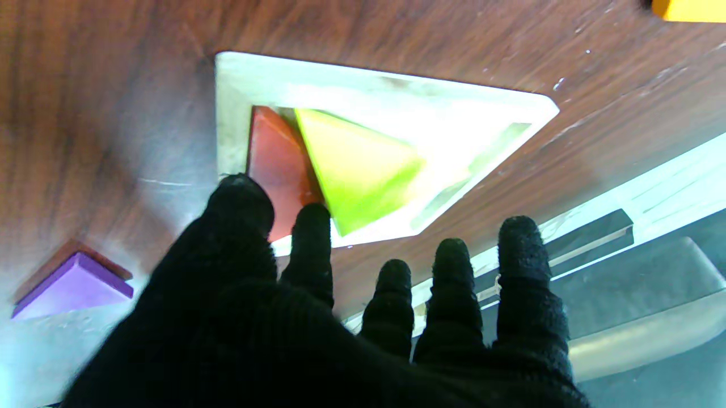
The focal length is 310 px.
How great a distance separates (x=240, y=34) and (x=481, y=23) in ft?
0.302

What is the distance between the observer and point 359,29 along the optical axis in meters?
0.110

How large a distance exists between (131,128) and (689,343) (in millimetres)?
578

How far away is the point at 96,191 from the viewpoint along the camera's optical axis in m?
0.136

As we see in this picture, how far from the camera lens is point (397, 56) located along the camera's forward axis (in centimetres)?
12.5

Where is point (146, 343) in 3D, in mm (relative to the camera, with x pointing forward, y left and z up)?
(53, 38, -25)

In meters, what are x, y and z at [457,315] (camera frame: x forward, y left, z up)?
(0.116, -0.034, -0.044)

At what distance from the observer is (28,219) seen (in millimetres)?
138

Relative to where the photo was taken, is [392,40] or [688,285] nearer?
[392,40]

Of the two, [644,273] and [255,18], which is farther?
[644,273]

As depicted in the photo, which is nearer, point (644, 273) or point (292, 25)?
point (292, 25)

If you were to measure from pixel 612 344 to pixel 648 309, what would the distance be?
6.6cm

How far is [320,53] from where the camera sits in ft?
0.371

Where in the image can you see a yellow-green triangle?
(358, 164)

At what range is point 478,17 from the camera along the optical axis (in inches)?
4.81

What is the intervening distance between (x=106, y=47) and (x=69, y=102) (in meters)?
0.027

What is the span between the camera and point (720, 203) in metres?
0.364

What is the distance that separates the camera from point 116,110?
0.106 meters
